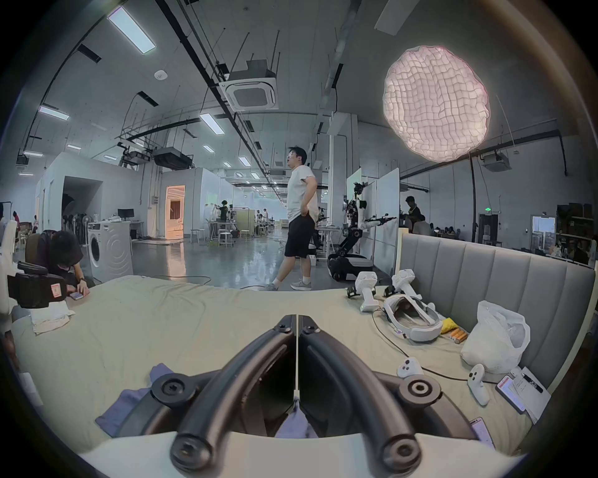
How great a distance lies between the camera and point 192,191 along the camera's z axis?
6068 mm

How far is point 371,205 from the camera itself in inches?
136.80

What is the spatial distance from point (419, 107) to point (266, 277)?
111.24 inches

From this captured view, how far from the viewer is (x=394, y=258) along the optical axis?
2.458m

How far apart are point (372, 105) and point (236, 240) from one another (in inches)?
264.32

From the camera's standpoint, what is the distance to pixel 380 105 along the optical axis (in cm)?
424.2

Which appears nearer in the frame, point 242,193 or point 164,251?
point 164,251

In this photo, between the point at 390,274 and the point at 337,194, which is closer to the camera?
the point at 390,274

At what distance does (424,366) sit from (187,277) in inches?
115.03

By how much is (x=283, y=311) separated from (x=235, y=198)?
710.8 cm

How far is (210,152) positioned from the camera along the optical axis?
650.4cm

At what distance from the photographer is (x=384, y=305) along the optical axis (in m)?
0.696

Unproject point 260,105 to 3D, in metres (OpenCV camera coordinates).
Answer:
(-0.787, -2.713, 2.881)

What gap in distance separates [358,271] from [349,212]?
0.932 meters

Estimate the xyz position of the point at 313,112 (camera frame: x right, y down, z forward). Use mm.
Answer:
(510, -4547, 5301)

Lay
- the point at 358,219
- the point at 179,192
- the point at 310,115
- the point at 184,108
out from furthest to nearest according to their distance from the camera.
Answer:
the point at 179,192
the point at 310,115
the point at 184,108
the point at 358,219

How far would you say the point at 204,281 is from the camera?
89.83 inches

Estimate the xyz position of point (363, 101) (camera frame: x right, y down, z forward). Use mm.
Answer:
(2054, -4370, 4270)

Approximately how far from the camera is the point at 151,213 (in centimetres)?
546.8

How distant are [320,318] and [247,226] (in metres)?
6.353

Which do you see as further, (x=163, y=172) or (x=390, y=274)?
(x=163, y=172)

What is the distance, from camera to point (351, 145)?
5616 mm

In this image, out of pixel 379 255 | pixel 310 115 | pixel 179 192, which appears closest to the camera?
pixel 379 255
